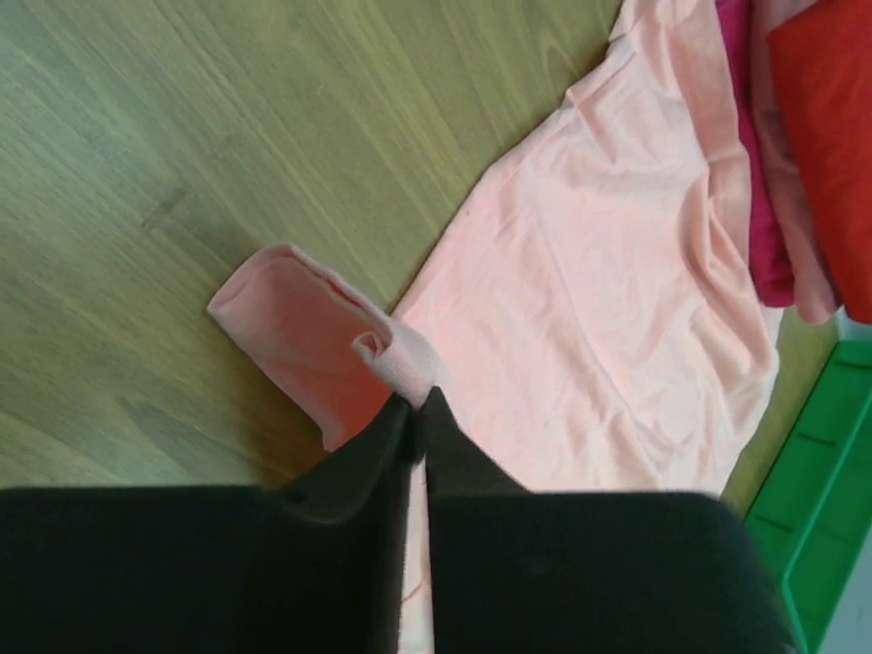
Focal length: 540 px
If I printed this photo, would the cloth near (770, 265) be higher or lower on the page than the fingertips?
Higher.
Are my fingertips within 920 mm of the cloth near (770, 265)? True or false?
True.
